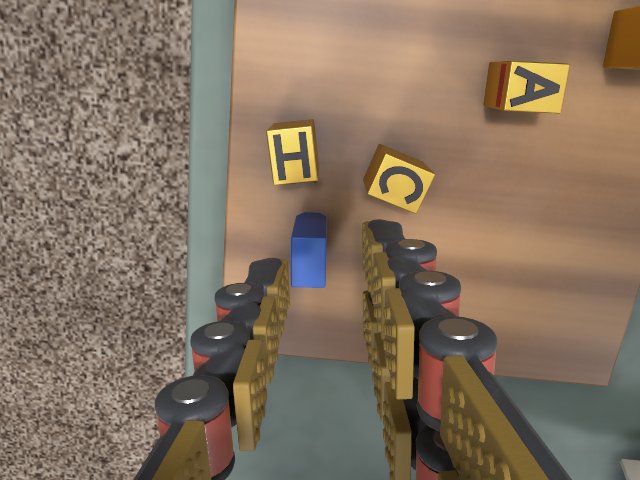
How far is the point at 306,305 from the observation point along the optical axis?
253 mm

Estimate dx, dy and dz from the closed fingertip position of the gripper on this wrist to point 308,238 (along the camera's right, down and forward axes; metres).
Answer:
(-0.006, -0.022, 0.034)

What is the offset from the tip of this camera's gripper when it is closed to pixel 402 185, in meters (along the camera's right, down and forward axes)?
(0.031, -0.043, 0.037)

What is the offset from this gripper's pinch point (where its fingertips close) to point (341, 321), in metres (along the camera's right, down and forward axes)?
(0.009, 0.019, 0.087)

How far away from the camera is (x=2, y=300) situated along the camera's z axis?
1173 millimetres

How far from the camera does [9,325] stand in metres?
1.19

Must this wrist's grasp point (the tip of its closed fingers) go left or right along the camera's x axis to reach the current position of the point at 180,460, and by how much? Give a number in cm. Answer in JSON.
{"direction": "left", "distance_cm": 2.6}

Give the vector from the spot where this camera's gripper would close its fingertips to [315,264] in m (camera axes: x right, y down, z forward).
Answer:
(-0.004, -0.011, 0.038)

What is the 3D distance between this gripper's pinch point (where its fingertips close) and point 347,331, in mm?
93

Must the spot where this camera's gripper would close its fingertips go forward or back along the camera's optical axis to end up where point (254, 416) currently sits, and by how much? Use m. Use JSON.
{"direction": "back", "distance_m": 0.052}

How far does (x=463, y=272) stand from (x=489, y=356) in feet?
0.50

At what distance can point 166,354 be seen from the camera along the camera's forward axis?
1.21 m

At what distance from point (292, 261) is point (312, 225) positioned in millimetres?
21

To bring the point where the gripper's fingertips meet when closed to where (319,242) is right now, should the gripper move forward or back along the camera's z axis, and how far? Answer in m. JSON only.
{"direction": "forward", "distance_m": 0.035}

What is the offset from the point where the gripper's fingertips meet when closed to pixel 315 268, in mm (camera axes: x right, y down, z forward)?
(-4, -10, 38)

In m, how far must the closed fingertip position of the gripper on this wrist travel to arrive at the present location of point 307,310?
0.09

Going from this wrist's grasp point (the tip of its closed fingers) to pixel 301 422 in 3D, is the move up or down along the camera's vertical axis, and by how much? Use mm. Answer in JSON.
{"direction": "down", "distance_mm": 79}

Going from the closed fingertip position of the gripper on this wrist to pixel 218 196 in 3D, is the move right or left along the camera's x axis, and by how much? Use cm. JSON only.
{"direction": "left", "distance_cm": 5.0}

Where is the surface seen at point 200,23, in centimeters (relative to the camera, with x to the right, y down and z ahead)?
(-5.1, -9.3, 22.1)
